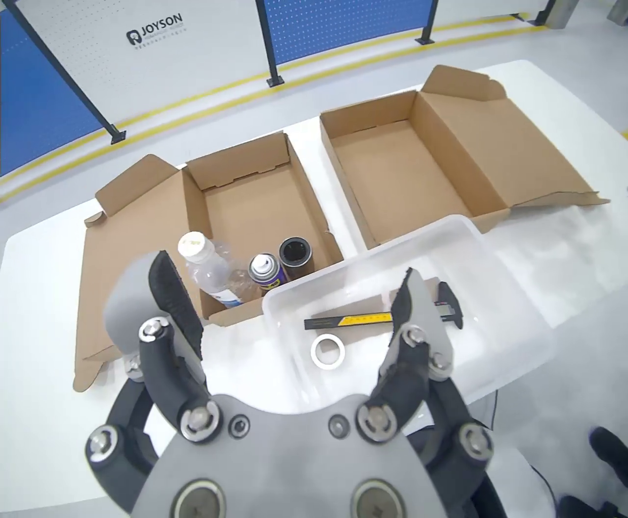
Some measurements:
If air were blown at the bottle at (212, 269) from the outside inward toward the photo's middle, which way would the bottle at (212, 269) be pushed, right or left? Format: JSON
Answer: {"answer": "right"}
Dragging the white cap at (195, 247) to the left in the image: away from the centre or toward the centre? Format: JSON
Answer: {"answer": "away from the centre"}
Would someone who claims the bottle at (212, 269) lies right of the image centre be mistaken? Format: JSON
Answer: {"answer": "yes"}
